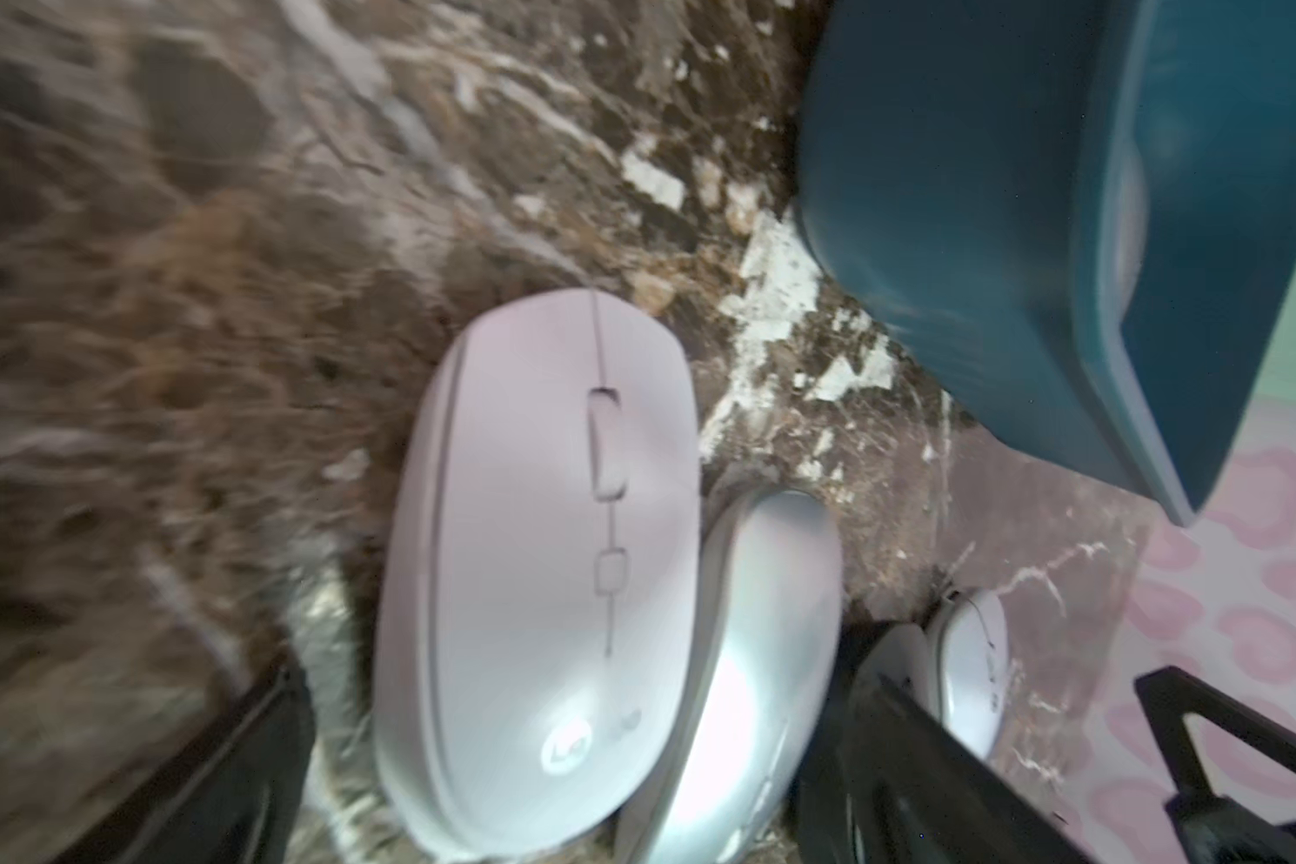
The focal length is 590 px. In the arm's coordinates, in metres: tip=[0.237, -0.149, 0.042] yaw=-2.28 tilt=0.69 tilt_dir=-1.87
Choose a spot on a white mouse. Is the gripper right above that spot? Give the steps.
White mouse: at (967, 631)
Going straight down, the gripper lands at: (573, 701)
Error right in the image ≈ 0.215 m
Error up in the image ≈ -0.083 m, ignoring height (the point only appears above the landing spot because of the viewpoint)
Image right, in the arm's axes = (cos(yaw), sin(yaw)) = (cos(-2.28), sin(-2.28)) = (-0.651, -0.759)
Image up, in the arm's axes = (-sin(yaw), cos(yaw)) = (0.759, -0.651)
Move = error right · image right + error up · image up = 0.215 · (-0.651, -0.759) + (-0.083) · (0.759, -0.651) = (-0.203, -0.109) m
Goal = tip + move = (0.237, -0.149) + (-0.203, -0.109) = (0.034, -0.258) m
Distance to move = √((-0.203)² + (-0.109)²) = 0.230 m
Lined up (within 0.02 m)? 0.230 ≥ 0.02, so no
